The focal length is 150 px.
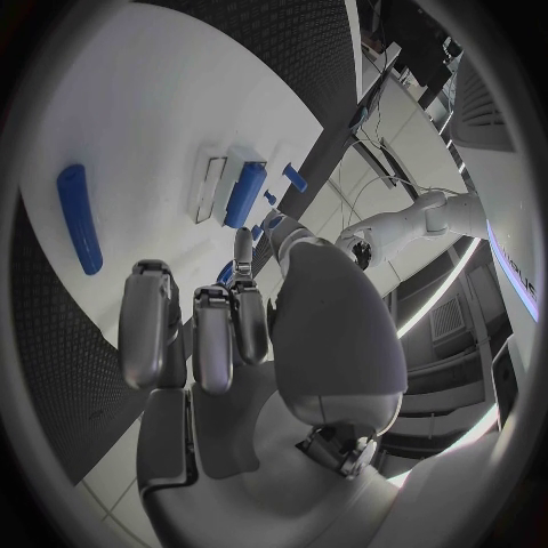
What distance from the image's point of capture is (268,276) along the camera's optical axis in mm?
1561

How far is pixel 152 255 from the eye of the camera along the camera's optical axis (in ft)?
0.376

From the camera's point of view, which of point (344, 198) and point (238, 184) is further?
point (344, 198)

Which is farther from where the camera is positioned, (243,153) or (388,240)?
(388,240)

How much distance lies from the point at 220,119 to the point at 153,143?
2.02 inches

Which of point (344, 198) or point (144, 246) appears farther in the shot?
point (344, 198)

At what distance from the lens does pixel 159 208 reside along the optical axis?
0.094 m

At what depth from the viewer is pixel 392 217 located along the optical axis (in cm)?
31.9

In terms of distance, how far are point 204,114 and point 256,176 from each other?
6.4 centimetres

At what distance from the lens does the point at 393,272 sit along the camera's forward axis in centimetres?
124.2

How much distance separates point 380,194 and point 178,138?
5.110 feet

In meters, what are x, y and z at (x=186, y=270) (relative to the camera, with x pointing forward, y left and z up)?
(0.189, 0.113, 0.002)

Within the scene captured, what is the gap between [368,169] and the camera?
3.561 ft

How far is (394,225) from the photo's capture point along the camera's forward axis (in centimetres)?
31.2

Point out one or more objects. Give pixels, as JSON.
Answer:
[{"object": "blue rod", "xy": [81, 218]}]

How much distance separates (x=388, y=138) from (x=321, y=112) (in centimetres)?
122.1

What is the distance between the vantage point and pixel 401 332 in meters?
1.404

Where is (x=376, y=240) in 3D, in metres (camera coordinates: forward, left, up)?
(0.324, -0.261, 0.062)
